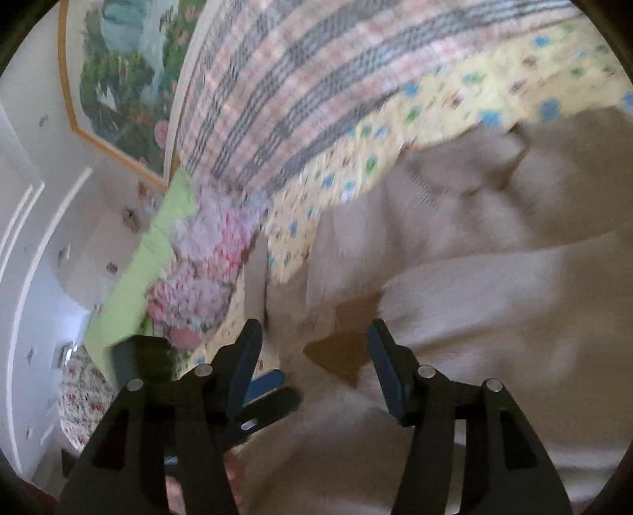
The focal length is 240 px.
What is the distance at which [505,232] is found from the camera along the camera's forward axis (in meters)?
0.132

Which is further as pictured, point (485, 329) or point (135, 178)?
point (135, 178)

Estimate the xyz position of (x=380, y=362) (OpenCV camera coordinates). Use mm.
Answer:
(29, 44, 98)

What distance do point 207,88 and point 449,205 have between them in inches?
19.59

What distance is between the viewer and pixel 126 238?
7.146 ft

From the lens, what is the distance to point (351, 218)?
30.3 cm

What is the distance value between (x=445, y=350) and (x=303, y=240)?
0.301 meters

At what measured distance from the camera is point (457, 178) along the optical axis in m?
0.176

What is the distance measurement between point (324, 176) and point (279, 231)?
6.02 inches

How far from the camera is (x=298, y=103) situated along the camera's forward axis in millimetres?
364

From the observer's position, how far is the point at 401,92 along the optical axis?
0.275 meters

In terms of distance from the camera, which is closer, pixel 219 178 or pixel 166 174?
pixel 219 178

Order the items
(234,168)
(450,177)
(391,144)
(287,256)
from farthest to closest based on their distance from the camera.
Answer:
(234,168) > (287,256) > (391,144) > (450,177)

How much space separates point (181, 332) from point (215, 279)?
8.20 inches

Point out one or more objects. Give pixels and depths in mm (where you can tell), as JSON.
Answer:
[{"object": "green sheet", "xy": [131, 285], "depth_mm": 528}, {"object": "framed painting", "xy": [122, 71]}, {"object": "pink fluffy cloth", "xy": [205, 260], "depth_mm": 586}, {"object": "brown cuff", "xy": [344, 348]}]

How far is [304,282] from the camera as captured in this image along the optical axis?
34.4 centimetres

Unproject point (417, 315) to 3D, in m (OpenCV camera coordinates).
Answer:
(0.070, 0.036, 0.153)

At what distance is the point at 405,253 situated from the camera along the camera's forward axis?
20.6 centimetres
